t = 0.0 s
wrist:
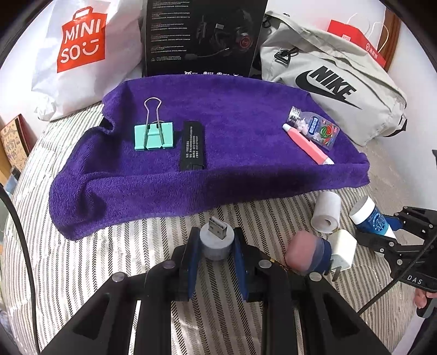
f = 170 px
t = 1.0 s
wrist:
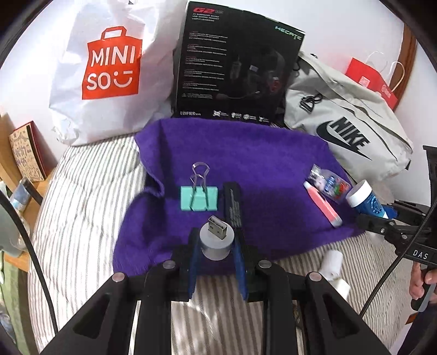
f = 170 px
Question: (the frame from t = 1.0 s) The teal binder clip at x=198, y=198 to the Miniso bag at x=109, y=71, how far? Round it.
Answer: approx. 20 centimeters

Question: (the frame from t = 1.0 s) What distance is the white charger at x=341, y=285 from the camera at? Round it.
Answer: approx. 14 centimeters

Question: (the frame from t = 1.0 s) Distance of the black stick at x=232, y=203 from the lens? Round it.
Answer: approx. 19 centimeters

